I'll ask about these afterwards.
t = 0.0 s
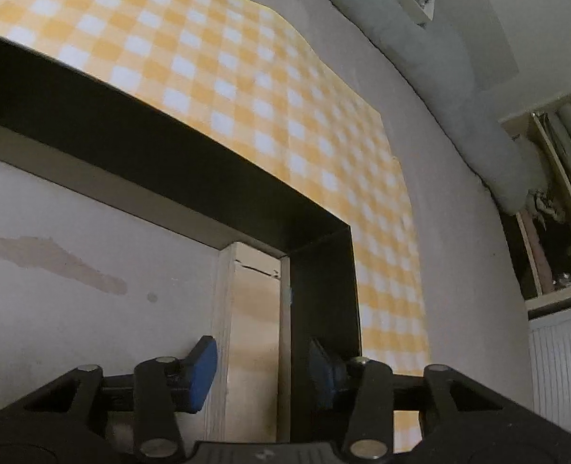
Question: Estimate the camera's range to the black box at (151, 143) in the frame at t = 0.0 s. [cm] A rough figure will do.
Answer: 13cm.

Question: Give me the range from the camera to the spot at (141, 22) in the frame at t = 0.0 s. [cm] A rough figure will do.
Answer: 23cm.

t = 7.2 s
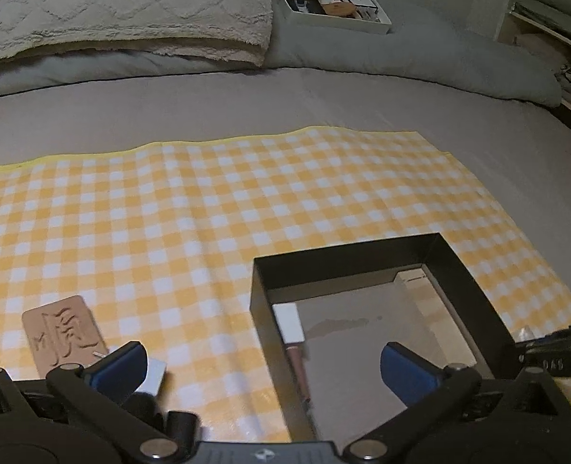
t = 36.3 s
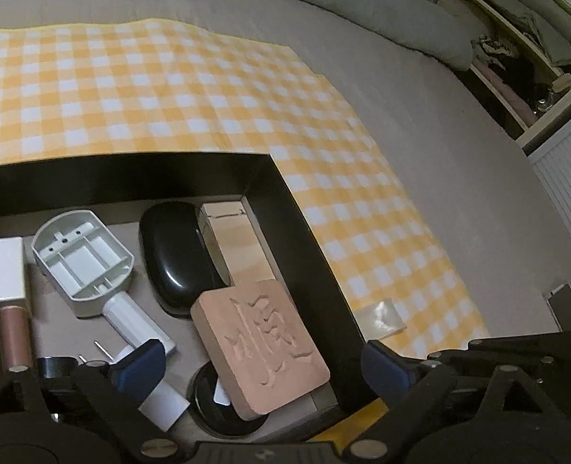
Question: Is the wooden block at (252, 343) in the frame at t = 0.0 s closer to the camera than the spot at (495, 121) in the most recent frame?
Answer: Yes.

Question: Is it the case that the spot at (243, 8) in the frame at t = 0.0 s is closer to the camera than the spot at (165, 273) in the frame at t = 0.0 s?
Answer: No.

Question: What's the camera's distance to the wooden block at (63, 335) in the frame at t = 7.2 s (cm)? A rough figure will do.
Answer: 25cm.

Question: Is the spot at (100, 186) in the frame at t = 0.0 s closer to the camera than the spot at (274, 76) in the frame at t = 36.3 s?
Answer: Yes.

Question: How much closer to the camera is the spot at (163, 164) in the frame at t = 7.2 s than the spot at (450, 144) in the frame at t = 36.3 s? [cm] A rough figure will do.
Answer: 24cm.

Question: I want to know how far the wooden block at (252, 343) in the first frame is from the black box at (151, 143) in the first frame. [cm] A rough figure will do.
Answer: 11cm.

